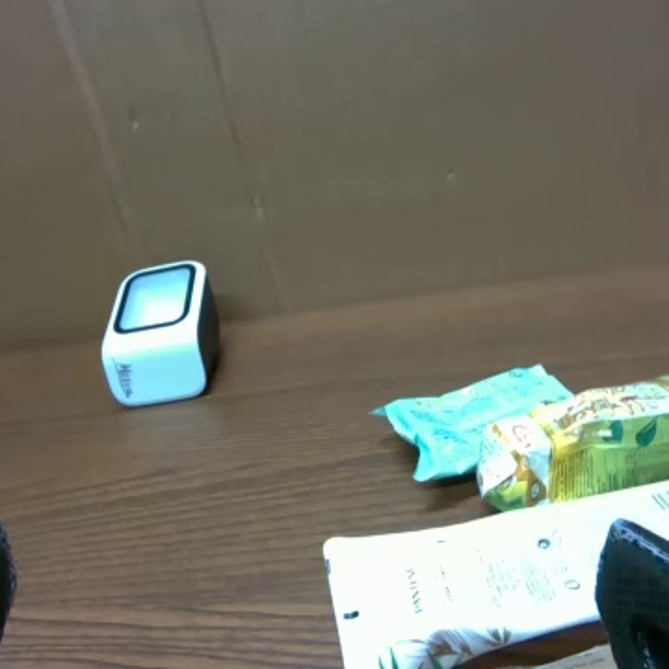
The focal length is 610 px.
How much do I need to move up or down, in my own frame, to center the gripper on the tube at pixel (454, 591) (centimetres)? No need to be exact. down 14 centimetres
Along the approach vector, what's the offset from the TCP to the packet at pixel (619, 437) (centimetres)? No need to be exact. 18 centimetres
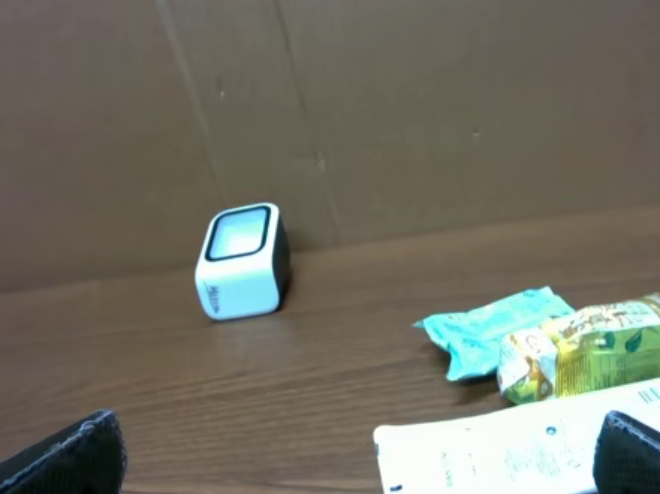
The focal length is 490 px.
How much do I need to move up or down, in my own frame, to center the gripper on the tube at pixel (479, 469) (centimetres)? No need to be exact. down 14 centimetres
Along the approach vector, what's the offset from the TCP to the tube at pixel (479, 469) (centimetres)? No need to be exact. 12 centimetres
